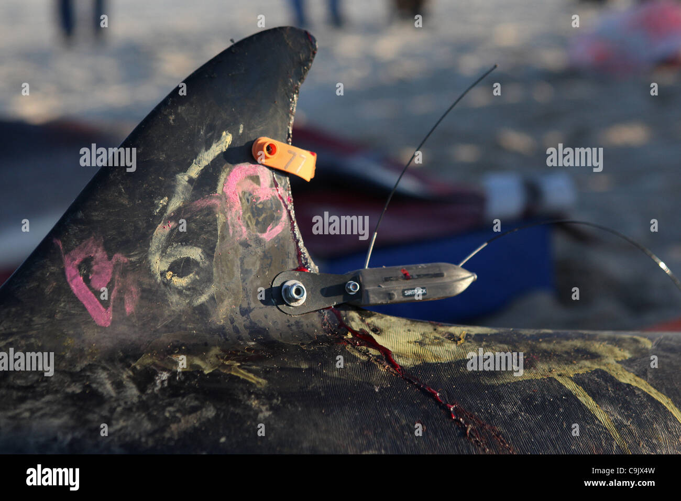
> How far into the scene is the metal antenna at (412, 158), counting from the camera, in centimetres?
47.8 cm
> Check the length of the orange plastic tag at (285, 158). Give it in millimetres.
37 mm
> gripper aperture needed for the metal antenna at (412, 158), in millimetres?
2 mm
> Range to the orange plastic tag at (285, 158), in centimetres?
45.6 cm
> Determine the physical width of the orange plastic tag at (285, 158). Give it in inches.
0.6 in
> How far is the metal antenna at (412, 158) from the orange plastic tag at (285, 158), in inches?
3.1 in
